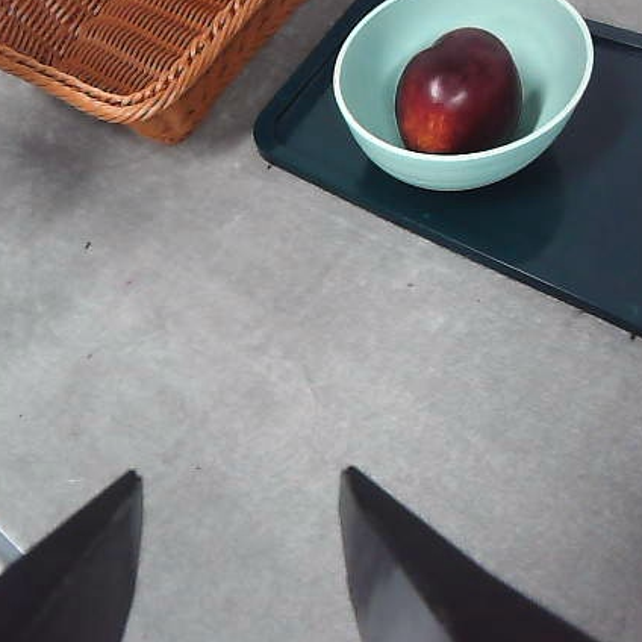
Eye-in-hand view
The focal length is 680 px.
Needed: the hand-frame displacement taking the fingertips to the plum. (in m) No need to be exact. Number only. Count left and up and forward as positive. -0.11, 0.06, 0.24
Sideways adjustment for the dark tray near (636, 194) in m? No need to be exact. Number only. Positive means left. -0.20
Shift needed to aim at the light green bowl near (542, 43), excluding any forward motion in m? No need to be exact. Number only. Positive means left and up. -0.16, 0.08
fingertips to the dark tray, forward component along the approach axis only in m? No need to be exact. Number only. 0.24
